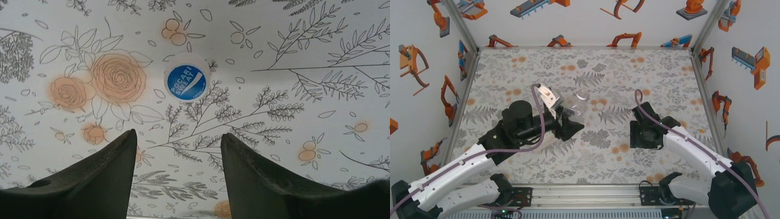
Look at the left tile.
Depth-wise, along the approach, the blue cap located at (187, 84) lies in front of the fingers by 0.033 m.
